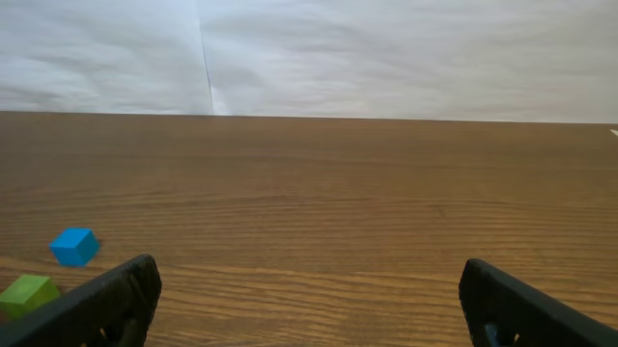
Getting the fingertips onto the green cube located at (31, 292) requires moving 23 cm to the left, 13 cm down and 11 cm forward.
Aligning the TCP with the small blue cube located at (73, 246) requires a shift to the left.
For the fingertips to be even with the small blue cube located at (73, 246), the arm must advance 16 cm.
